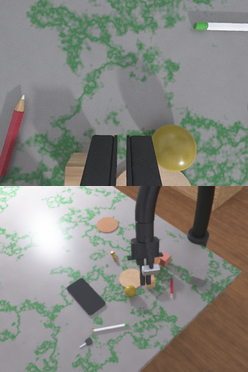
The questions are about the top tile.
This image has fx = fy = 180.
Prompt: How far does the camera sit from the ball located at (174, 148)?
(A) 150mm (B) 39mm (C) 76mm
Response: (A) 150mm

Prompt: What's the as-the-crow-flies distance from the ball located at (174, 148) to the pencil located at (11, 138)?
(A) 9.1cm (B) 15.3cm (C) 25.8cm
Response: (B) 15.3cm

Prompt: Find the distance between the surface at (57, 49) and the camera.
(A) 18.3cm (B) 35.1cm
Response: (A) 18.3cm

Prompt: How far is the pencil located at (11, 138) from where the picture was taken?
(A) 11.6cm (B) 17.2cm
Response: (B) 17.2cm

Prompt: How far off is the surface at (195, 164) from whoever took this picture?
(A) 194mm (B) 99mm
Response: (A) 194mm

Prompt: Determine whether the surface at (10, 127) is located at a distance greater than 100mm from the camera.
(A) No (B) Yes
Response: (B) Yes

